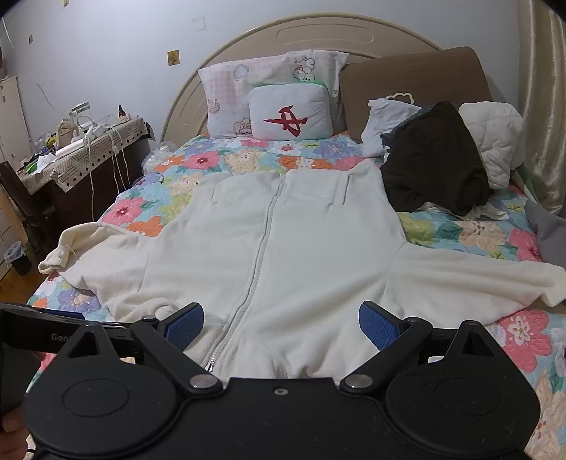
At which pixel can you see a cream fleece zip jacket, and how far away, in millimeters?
(283,255), 477 millimeters

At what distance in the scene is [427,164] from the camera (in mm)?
570

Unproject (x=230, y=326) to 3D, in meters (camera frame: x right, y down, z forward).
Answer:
(-0.070, 0.110, 0.355)

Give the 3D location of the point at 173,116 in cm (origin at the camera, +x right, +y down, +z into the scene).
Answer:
(-57.2, -70.6, 121.3)

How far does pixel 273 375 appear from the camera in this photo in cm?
28.0

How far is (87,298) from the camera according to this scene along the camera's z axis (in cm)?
44.1

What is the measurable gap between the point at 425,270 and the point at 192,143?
107.7cm

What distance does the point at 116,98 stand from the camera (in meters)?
1.238

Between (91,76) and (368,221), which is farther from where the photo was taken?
(91,76)

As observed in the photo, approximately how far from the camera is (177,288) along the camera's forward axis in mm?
431

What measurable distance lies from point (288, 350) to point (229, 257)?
228 millimetres

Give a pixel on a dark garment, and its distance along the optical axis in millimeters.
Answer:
(435, 159), 556 millimeters

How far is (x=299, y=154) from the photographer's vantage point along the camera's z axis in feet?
2.920

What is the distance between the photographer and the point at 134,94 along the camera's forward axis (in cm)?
120.8

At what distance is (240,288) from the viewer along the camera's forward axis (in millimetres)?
423

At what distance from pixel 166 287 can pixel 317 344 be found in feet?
0.902

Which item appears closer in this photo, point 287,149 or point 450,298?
point 450,298

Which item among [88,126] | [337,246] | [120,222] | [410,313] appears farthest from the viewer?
[88,126]

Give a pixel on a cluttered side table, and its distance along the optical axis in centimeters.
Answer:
(81, 149), 95.7 centimeters

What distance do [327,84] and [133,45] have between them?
1.179 m
